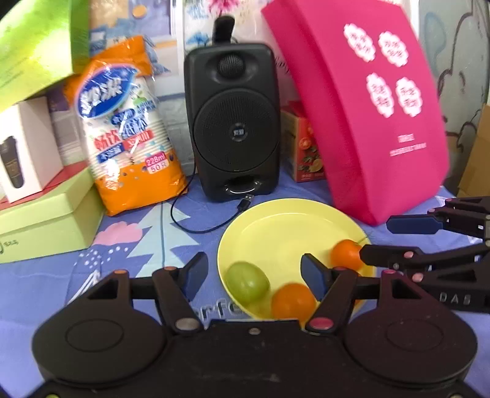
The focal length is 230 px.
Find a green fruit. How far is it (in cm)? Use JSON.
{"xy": [247, 282], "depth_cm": 21.0}
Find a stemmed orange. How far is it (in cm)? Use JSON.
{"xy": [346, 255], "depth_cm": 22.5}
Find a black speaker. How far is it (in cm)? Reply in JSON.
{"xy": [232, 122], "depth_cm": 28.5}
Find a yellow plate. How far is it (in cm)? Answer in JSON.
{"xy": [284, 226], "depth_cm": 30.3}
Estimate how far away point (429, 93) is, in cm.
31.4
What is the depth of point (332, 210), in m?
0.300
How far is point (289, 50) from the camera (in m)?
0.289
